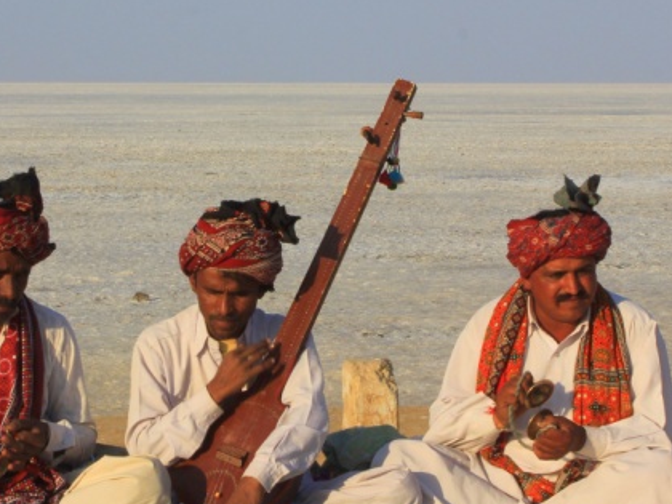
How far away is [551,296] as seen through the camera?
483 inches

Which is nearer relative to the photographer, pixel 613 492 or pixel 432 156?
pixel 613 492

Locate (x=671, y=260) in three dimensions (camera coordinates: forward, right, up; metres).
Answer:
(32.87, 3.05, -0.07)

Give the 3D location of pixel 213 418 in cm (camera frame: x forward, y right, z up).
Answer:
(1176, -40, -54)

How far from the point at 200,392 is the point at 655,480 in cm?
151

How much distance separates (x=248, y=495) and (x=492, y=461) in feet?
5.17

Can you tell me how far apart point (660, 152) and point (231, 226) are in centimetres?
5752

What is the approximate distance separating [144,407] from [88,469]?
1.71 ft

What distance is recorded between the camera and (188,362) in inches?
483

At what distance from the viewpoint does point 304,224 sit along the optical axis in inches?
1516

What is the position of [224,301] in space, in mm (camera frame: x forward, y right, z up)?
(11918, -368, -164)

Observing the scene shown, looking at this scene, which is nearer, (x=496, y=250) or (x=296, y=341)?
(x=296, y=341)

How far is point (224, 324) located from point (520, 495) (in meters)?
1.23

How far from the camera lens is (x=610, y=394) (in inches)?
485

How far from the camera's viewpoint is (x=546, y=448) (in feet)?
38.7

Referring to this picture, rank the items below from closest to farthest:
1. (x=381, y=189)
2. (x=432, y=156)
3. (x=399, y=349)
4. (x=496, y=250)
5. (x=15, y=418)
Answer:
(x=15, y=418)
(x=399, y=349)
(x=496, y=250)
(x=381, y=189)
(x=432, y=156)

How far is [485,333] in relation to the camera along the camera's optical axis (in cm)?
1257

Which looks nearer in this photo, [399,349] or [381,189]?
[399,349]

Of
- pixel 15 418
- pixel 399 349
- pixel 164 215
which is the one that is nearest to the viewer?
pixel 15 418

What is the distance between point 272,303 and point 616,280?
4557 mm

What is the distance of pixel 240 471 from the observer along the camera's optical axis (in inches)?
461

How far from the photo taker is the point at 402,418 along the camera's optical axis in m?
17.2

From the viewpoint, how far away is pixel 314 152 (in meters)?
67.8
